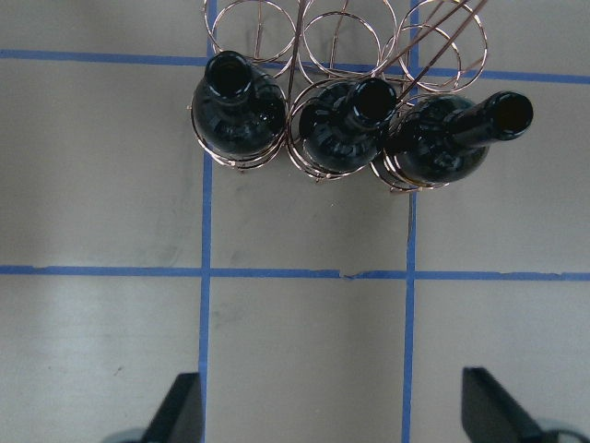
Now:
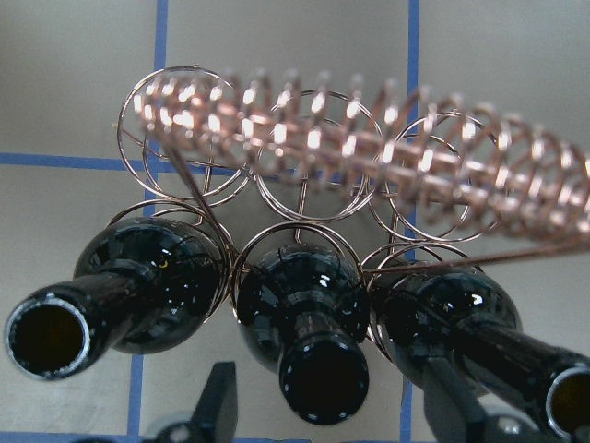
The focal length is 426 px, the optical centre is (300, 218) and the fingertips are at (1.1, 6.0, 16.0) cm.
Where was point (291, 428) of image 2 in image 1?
[324, 261]
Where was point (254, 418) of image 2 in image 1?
[297, 254]
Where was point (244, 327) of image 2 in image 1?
[305, 140]
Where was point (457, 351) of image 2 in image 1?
[447, 136]
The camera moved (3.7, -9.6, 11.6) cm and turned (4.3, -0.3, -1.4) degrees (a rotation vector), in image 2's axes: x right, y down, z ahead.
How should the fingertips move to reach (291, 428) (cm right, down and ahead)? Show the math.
Same point in image 1: (324, 261)
Lens distortion: small
Corrected for the turn = (324, 261) rotated by (-4.3, 0.3, 1.4) degrees = (325, 294)
Parallax in y = 294 − 428 = -134 px
Pixels from centre = 294 − 218 = 76 px
Depth = (focal length × move down − pixels from centre × move ahead) / parallax = (426 × (-9.6) − 76 × 11.6) / (-134) = (-4089.6 − 881.6) / (-134) = -4971.2 / (-134) = 37.1 cm
Right of the camera = (x − centre x) × depth / focal length = (291 − 300) × 37.1 / 426 = -0.8 cm
Down from the camera = (y − centre y) × depth / focal length = (428 − 218) × 37.1 / 426 = 18.3 cm
From the fingertips = (right, down, depth) − fingertips = (-0.8, 18.3, 37.1) − (1.1, 6.0, 16.0) = (-1.9, 12.3, 21.1) cm
Between the fingers? no
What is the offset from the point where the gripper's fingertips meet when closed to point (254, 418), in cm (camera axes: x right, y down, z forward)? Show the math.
Same point in image 1: (297, 254)
Lens distortion: small
Corrected for the turn = (297, 254) rotated by (-4.3, 0.3, 1.4) degrees = (298, 286)
Parallax in y = 286 − 418 = -132 px
Pixels from centre = 286 − 218 = 68 px
Depth = (focal length × move down − pixels from centre × move ahead) / parallax = (426 × (-9.6) − 68 × 11.6) / (-132) = (-4089.6 − 788.8) / (-132) = -4878.4 / (-132) = 37.0 cm
Right of the camera = (x − centre x) × depth / focal length = (254 − 300) × 37.0 / 426 = -4.0 cm
Down from the camera = (y − centre y) × depth / focal length = (418 − 218) × 37.0 / 426 = 17.4 cm
From the fingertips = (right, down, depth) − fingertips = (-4.0, 17.4, 37.0) − (1.1, 6.0, 16.0) = (-5.1, 11.4, 21.0) cm
Between the fingers? no
